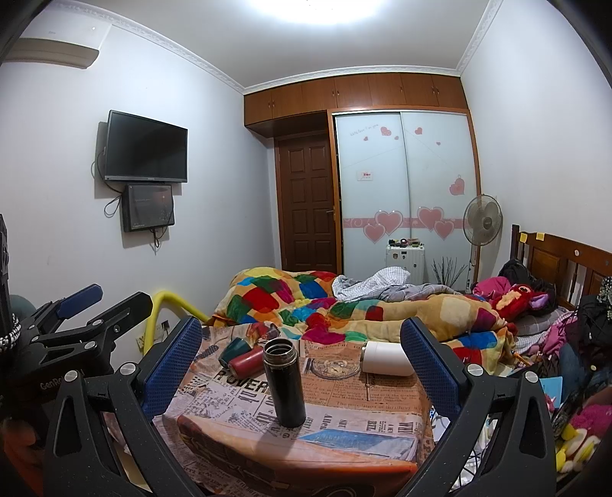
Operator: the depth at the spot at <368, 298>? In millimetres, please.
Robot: Approx. 1095 millimetres
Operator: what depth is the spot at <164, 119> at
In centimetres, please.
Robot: Approx. 136.5 centimetres
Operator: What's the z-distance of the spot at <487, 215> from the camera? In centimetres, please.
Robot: Approx. 143.8 centimetres
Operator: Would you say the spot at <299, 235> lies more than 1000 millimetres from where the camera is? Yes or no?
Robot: Yes
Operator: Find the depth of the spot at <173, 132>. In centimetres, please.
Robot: Approx. 139.4 centimetres
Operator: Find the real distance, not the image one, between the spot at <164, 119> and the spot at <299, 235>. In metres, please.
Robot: Approx. 2.257 metres
